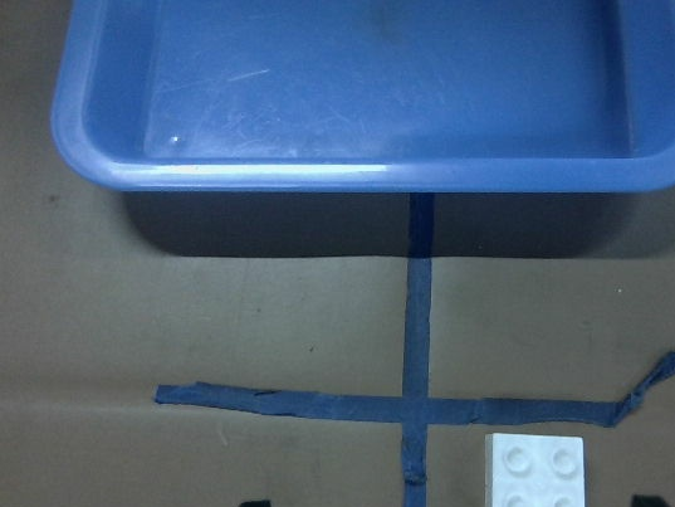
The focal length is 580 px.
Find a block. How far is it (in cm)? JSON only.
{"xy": [534, 472], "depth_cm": 20.2}
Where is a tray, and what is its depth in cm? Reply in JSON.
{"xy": [246, 94], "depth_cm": 26.8}
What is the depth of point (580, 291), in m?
0.240
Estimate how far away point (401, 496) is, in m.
0.220
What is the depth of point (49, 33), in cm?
28.2
